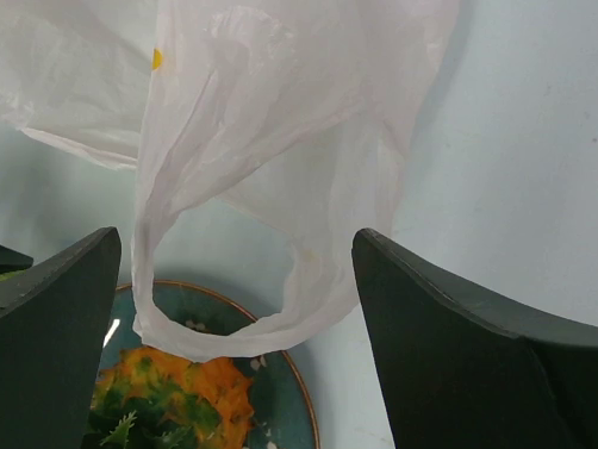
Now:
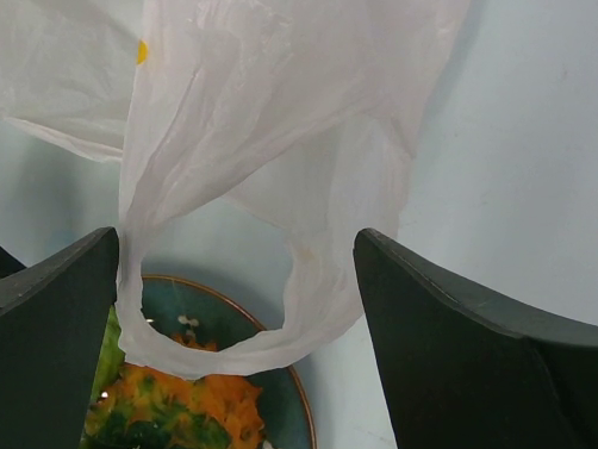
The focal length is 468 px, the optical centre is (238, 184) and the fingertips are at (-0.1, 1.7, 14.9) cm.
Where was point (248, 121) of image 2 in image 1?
[257, 121]
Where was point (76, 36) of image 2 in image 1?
[90, 54]
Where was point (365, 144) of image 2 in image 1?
[361, 153]
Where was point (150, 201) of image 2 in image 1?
[166, 193]
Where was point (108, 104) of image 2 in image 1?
[119, 116]
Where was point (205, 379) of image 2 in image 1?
[207, 363]
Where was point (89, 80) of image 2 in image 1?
[102, 94]
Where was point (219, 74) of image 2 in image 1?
[230, 78]
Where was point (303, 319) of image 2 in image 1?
[301, 306]
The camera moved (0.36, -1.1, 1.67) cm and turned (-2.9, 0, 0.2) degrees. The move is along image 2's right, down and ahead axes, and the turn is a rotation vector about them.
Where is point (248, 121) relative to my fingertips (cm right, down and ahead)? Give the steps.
Match in image 1: (257, 121)
Lens distortion: small
Without the rotation = (257, 121) rotated by (2.9, 0, -0.2) degrees = (257, 97)
Disparity in y = 97 - 121 = -24 px
Pixels from centre = 97 - 184 = -87 px
Depth = (focal length * move down - pixels from centre * move ahead) / disparity = (468 * (-1.1) - (-87) * 1.67) / (-24) = (-514.8 - (-145.29)) / (-24) = -369.51 / (-24) = 15.4 cm
Right of the camera = (x - centre x) * depth / focal length = (248 - 238) * 15.4 / 468 = 0.3 cm
Down from the camera = (y - centre y) * depth / focal length = (121 - 184) * 15.4 / 468 = -2.1 cm
From the fingertips = (right, down, depth) - fingertips = (0.3, -2.1, 15.4) - (-0.1, 1.7, 14.9) = (0.4, -3.8, 0.5) cm
Between the fingers? no
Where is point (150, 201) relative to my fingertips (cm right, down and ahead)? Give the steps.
Match in image 1: (166, 193)
Lens distortion: small
Without the rotation = (166, 193) rotated by (2.9, 0, -0.2) degrees = (166, 170)
Disparity in y = 170 - 201 = -31 px
Pixels from centre = 170 - 184 = -14 px
Depth = (focal length * move down - pixels from centre * move ahead) / disparity = (468 * (-1.1) - (-14) * 1.67) / (-31) = (-514.8 - (-23.38)) / (-31) = -491.42 / (-31) = 15.9 cm
Right of the camera = (x - centre x) * depth / focal length = (150 - 238) * 15.9 / 468 = -3.0 cm
Down from the camera = (y - centre y) * depth / focal length = (201 - 184) * 15.9 / 468 = 0.6 cm
From the fingertips = (right, down, depth) - fingertips = (-3.0, 0.6, 15.9) - (-0.1, 1.7, 14.9) = (-2.9, -1.1, 1.0) cm
Between the fingers? maybe
